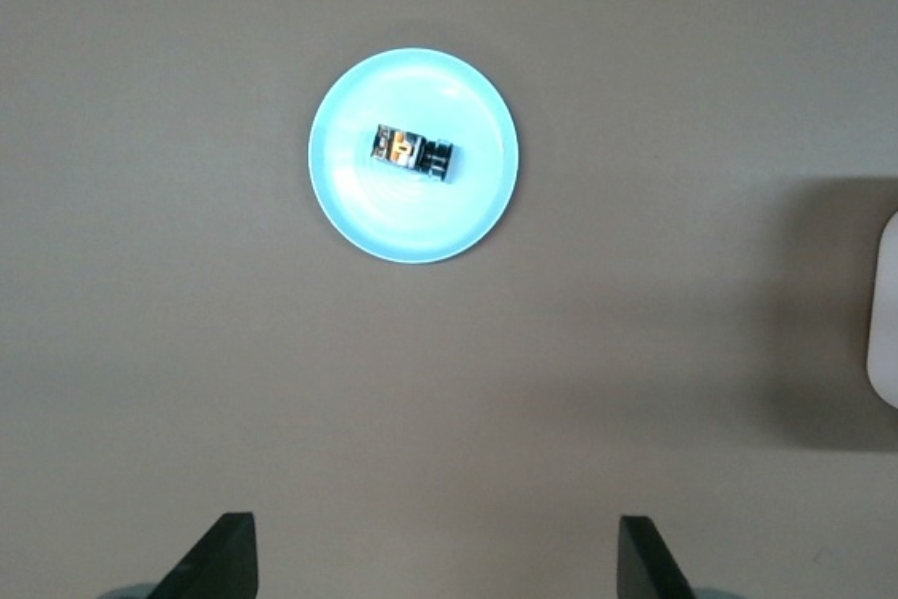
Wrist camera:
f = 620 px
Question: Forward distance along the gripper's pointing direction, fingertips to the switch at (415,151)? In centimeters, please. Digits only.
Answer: 37

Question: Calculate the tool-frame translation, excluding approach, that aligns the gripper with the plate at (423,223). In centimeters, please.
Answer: 4 left and 11 up

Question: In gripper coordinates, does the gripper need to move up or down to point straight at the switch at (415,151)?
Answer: up

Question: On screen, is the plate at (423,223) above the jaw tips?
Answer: yes

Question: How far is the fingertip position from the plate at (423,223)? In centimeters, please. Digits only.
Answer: 43

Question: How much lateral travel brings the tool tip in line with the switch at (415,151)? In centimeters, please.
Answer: 4 left

